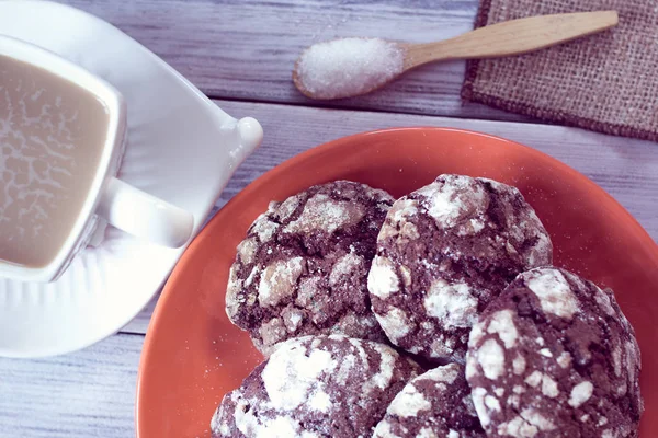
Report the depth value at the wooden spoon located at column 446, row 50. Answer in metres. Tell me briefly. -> The depth of the wooden spoon located at column 446, row 50 is 0.387 m.
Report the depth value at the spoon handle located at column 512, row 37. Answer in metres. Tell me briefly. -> The depth of the spoon handle located at column 512, row 37 is 0.382 m.
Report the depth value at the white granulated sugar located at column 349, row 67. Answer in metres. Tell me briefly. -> The depth of the white granulated sugar located at column 349, row 67 is 0.386 m.
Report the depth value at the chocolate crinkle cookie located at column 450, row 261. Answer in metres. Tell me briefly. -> The depth of the chocolate crinkle cookie located at column 450, row 261 is 0.315 m.
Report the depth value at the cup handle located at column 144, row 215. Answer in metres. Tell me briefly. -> The depth of the cup handle located at column 144, row 215 is 0.306 m.
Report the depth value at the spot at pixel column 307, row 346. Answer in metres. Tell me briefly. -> The depth of the spot at pixel column 307, row 346 is 0.325 m.
